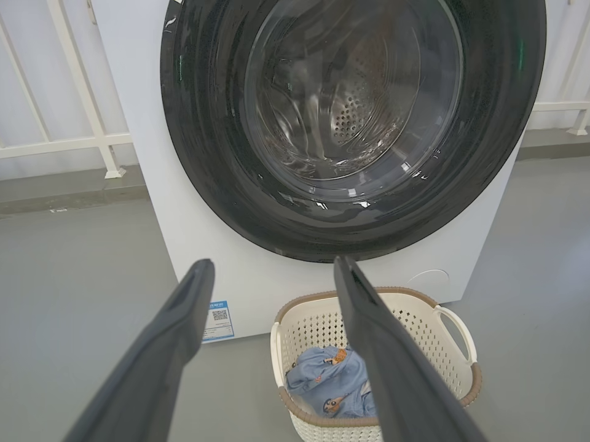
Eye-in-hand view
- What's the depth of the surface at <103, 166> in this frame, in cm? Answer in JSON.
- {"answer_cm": 119.9}
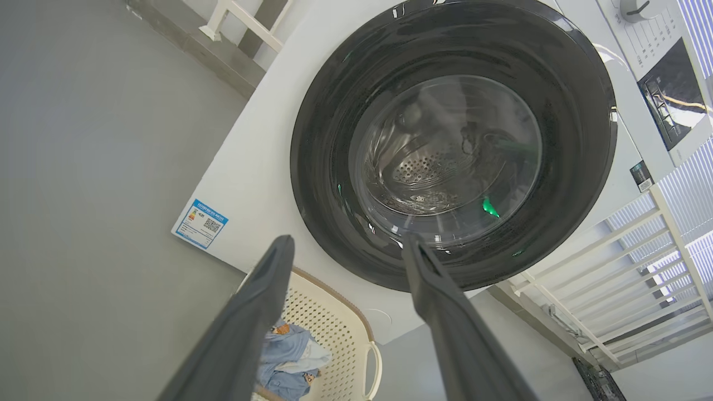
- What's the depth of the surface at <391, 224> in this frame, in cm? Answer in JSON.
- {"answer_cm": 52.2}
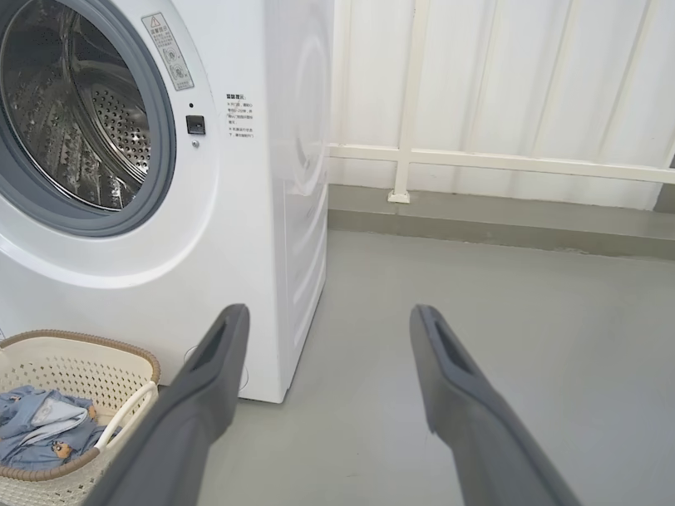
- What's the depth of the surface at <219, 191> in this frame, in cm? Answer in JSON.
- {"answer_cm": 48.7}
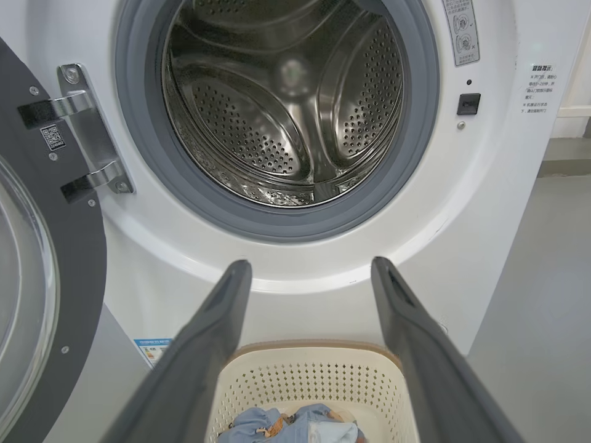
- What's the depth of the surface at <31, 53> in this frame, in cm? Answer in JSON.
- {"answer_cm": 26.9}
